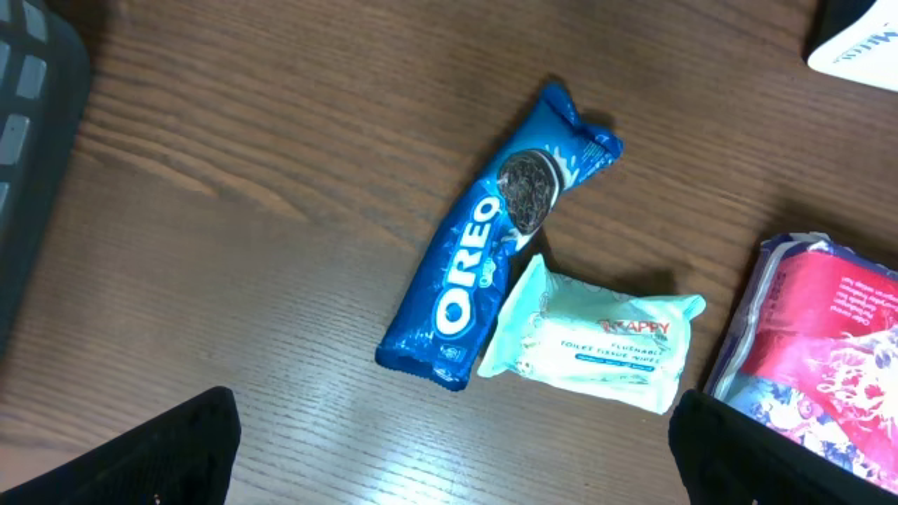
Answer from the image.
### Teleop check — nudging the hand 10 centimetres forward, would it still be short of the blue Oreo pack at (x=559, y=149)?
Yes.

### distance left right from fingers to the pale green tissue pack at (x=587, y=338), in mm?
77 millimetres right.

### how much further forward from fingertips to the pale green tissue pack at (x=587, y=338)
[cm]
14.2 centimetres.

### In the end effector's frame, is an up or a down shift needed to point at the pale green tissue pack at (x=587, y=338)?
Down.

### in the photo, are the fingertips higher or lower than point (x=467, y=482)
Higher.

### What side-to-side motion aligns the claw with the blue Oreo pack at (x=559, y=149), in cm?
6.1 centimetres right.

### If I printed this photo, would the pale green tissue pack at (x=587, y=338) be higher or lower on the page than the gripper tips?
Higher.

